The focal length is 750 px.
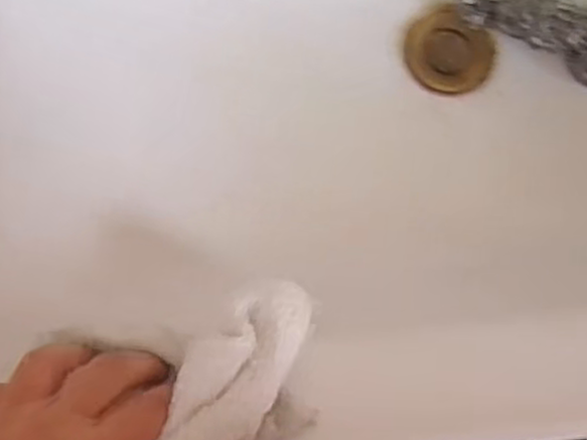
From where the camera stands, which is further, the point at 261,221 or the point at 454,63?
the point at 454,63

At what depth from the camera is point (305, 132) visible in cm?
53.2

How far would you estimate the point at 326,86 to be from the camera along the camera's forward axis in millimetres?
541

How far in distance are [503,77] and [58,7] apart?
293 millimetres

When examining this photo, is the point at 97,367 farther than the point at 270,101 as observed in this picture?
No

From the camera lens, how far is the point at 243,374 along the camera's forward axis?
0.38 metres

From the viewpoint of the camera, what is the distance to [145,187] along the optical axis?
48.6cm

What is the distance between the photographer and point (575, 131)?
0.51 m

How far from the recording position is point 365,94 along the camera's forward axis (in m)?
0.55

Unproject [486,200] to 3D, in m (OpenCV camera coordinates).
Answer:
(0.135, -0.014, 0.512)

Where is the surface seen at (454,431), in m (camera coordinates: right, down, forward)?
(0.094, 0.124, 0.427)

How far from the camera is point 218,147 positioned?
0.51 metres

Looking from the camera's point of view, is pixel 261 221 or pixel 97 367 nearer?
pixel 97 367

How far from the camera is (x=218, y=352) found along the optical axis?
1.239 feet

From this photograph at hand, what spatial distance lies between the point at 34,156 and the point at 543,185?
31.8 centimetres

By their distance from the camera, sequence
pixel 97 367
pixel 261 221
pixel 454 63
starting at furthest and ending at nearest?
pixel 454 63
pixel 261 221
pixel 97 367

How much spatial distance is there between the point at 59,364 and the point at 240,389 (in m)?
0.08

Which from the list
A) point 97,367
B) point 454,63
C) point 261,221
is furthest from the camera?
point 454,63

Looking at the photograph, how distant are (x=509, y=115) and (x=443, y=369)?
7.80 inches

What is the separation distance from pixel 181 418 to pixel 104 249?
0.14 m

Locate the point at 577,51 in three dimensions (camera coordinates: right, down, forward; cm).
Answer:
(19.4, -11.6, 49.4)

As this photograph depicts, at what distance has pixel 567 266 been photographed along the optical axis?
469 millimetres

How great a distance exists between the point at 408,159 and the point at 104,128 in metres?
0.20
